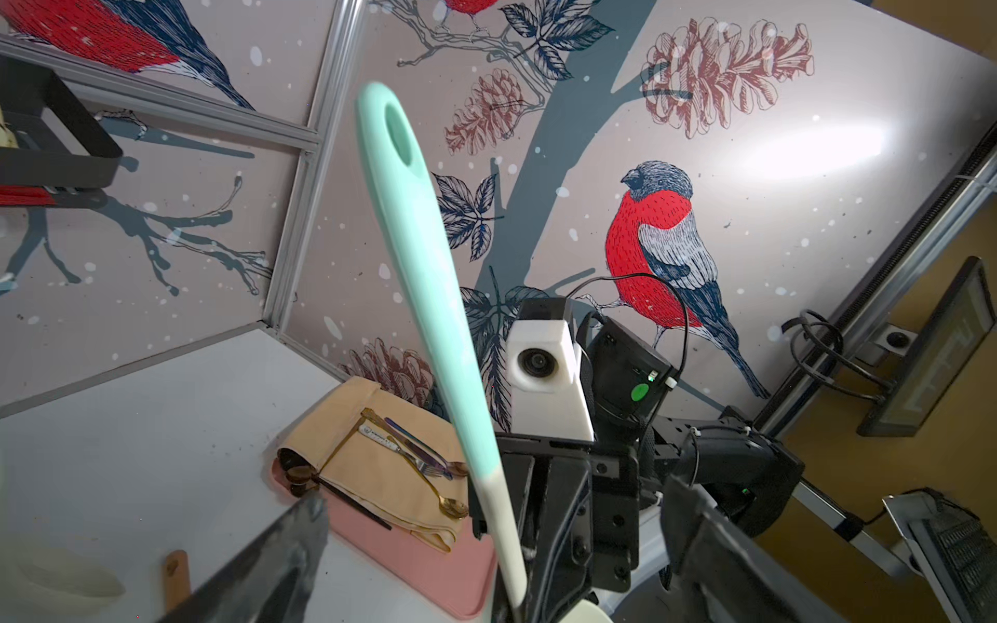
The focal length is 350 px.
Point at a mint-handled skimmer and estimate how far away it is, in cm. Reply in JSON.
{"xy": [403, 195], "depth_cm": 8.5}
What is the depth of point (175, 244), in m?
0.618
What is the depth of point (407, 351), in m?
0.816
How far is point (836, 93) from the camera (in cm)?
52.2
